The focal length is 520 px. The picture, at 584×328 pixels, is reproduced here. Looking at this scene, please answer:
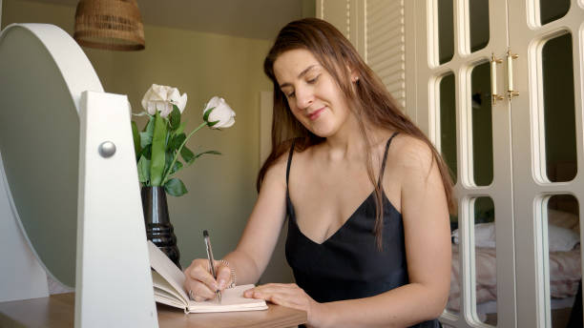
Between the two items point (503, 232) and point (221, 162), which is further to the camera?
point (221, 162)

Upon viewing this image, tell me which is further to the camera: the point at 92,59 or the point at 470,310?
the point at 92,59

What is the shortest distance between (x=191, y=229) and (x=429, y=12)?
377cm

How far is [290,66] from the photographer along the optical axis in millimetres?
1330

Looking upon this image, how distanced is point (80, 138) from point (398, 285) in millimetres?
939

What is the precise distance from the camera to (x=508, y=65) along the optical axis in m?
1.39

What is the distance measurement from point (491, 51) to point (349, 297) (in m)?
0.80

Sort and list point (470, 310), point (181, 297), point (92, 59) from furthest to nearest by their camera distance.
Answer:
point (92, 59), point (470, 310), point (181, 297)

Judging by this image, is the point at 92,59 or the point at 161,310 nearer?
the point at 161,310

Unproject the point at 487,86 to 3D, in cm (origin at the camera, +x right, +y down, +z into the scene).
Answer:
(56, -23, 151)

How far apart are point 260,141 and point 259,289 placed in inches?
179

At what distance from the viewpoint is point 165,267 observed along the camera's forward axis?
84cm

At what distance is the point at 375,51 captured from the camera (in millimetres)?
2092

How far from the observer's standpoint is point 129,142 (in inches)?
18.9

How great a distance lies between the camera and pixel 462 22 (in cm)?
162

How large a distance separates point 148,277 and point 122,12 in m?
2.34

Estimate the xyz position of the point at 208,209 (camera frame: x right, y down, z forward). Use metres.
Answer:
(-0.82, 0.45, 5.15)

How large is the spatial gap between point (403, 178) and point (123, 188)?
0.88m

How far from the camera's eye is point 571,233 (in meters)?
1.25

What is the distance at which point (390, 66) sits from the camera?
78.0 inches

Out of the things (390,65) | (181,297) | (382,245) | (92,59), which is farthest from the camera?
(92,59)

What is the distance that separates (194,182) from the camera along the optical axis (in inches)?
199

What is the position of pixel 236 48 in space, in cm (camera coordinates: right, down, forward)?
(-57, -118, 533)
